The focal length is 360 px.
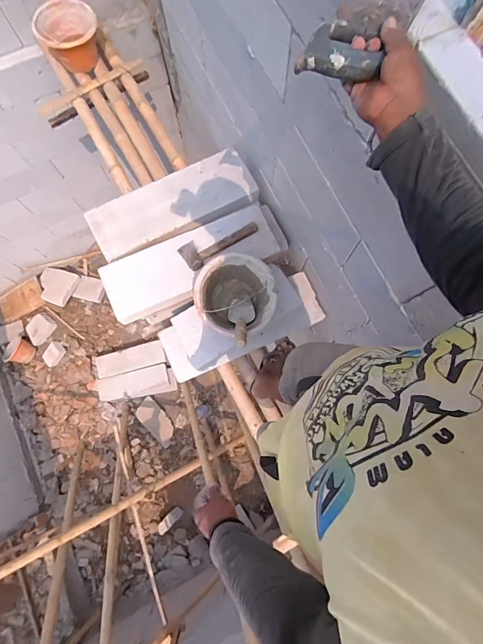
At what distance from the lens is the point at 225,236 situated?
4.294ft

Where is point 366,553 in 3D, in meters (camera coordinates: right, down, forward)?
(0.068, 0.126, 0.194)

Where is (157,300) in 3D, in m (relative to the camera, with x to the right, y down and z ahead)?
(-0.297, -0.075, 1.265)

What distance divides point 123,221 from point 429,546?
1.28m

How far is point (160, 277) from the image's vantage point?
4.094ft

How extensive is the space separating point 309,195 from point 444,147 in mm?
682

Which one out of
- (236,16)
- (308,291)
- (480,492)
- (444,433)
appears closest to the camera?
(480,492)

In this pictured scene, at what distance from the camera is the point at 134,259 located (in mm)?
1250

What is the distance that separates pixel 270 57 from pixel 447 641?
1146 millimetres

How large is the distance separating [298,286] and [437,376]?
1224 millimetres

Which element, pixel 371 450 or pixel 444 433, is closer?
pixel 444 433

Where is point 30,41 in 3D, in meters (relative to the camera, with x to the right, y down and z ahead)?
(-1.114, -1.480, 1.889)

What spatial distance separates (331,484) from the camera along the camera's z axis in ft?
0.82

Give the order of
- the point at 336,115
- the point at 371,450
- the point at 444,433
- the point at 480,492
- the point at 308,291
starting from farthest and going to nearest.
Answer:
1. the point at 308,291
2. the point at 336,115
3. the point at 371,450
4. the point at 444,433
5. the point at 480,492

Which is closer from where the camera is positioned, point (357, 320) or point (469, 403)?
point (469, 403)

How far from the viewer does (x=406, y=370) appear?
1.095 ft

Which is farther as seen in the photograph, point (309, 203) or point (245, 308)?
point (245, 308)

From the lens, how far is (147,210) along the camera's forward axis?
51.09 inches

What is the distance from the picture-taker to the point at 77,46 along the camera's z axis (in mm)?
1730

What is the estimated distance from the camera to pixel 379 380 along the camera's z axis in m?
0.33

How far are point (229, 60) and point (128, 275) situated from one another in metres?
0.81

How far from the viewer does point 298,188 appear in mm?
1144

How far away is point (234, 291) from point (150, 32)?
1822 millimetres
